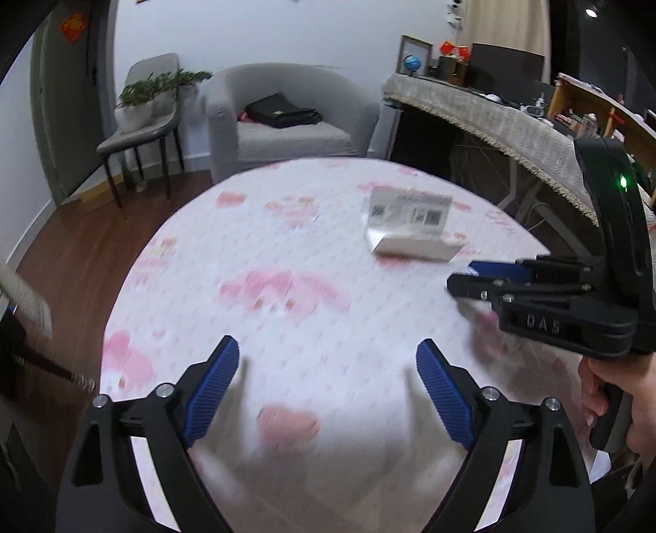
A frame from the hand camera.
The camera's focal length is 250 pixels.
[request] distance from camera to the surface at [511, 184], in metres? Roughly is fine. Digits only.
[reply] 0.88
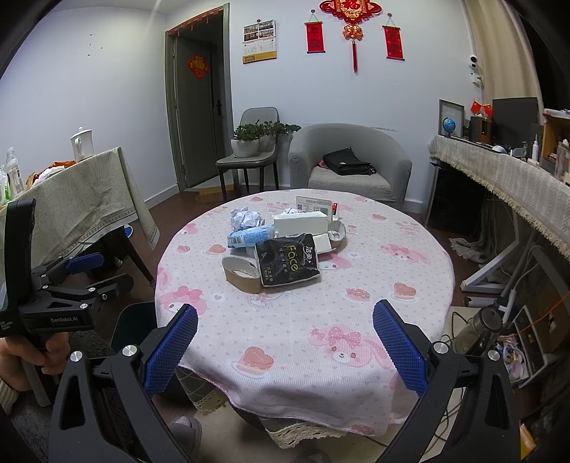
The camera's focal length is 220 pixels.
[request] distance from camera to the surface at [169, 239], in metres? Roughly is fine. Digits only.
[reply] 1.43
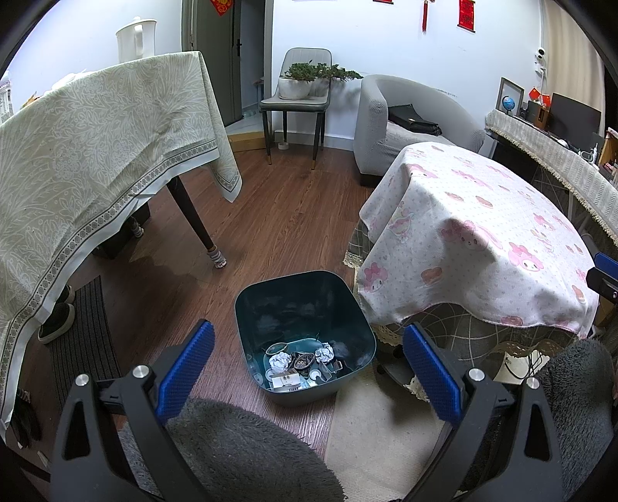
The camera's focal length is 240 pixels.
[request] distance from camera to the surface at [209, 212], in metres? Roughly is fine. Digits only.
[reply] 1.10
